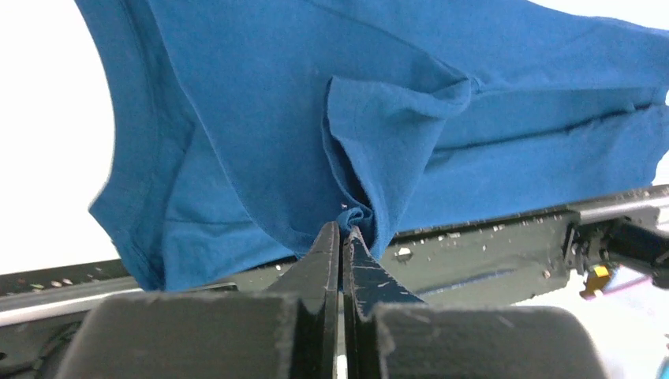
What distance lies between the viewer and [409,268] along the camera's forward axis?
0.348m

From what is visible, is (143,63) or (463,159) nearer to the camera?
(143,63)

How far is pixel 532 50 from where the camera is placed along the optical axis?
1.041ft

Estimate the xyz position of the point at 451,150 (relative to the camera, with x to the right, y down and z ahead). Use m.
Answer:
(0.106, -0.037, 0.324)

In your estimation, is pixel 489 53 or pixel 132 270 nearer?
pixel 132 270

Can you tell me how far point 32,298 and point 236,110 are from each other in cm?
18.4

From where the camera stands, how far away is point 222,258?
0.849 ft

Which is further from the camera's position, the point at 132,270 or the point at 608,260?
the point at 608,260

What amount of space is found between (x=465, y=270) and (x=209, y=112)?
311 mm

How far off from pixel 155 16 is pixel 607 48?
41.8 centimetres

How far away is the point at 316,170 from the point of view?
0.823 ft

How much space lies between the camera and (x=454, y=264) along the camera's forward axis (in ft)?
1.223

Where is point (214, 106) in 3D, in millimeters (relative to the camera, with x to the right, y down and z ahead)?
(-84, -55, 226)

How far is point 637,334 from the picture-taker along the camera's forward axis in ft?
2.025

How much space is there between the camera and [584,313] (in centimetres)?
51.8

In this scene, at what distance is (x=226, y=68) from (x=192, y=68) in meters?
0.022

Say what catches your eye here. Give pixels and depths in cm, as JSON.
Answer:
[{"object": "navy t-shirt", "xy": [394, 118], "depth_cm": 25.9}]

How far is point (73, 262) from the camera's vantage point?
0.746ft
